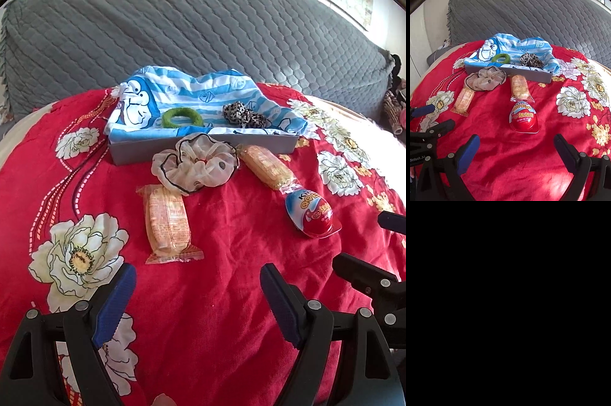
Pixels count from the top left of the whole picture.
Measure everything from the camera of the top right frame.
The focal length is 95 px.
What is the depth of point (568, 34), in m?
0.444
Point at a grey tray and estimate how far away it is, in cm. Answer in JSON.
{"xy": [530, 75], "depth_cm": 26.1}
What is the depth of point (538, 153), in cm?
15.4
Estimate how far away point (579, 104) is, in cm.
21.1
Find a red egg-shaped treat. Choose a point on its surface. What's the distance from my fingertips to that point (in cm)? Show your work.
Where the fingertips would meet: at (518, 134), depth ≈ 12.9 cm
Red egg-shaped treat: at (524, 118), depth ≈ 16.2 cm
Ahead = object depth - fingertip depth = 16.2 - 12.9 = 3.3 cm
Right of the fingertips ≈ 1.0 cm
Down from the fingertips ≈ -1.9 cm
Total distance = sqrt(ahead^2 + right^2 + down^2) = sqrt(3.3^2 + 1.0^2 + (-1.9)^2) = 3.9 cm
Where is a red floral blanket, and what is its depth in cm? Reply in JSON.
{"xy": [518, 154], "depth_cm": 15.4}
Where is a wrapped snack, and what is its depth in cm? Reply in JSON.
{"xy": [520, 88], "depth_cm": 22.0}
